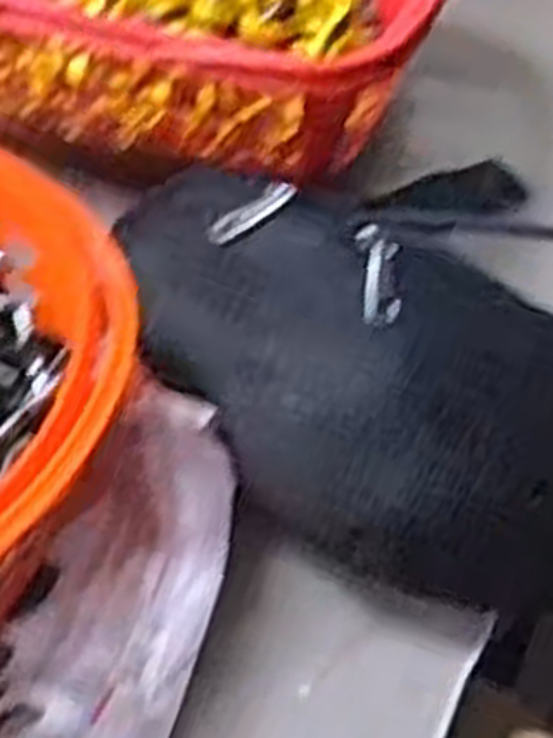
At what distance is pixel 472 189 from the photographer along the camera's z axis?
67.2 cm

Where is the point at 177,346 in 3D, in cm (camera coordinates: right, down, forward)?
(-4.1, -0.9, 52.9)

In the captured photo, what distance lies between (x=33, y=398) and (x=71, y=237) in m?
0.061

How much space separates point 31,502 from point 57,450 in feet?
0.071

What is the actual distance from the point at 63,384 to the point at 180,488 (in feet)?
0.270

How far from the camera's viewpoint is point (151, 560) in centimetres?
50.7

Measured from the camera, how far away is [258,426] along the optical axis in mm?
512

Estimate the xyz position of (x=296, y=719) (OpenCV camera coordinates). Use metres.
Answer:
(0.007, 0.135, 0.495)

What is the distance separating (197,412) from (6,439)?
83 mm

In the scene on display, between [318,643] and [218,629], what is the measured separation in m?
0.040

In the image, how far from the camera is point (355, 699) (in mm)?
499

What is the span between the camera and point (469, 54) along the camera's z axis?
0.720 meters

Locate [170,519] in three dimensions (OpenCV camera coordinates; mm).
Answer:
(-42, 60, 508)

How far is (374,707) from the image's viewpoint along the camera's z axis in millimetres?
498

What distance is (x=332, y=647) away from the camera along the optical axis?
1.654 feet

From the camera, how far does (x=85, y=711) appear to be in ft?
1.565

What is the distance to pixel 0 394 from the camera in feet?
1.517

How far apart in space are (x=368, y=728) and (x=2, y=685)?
141 mm
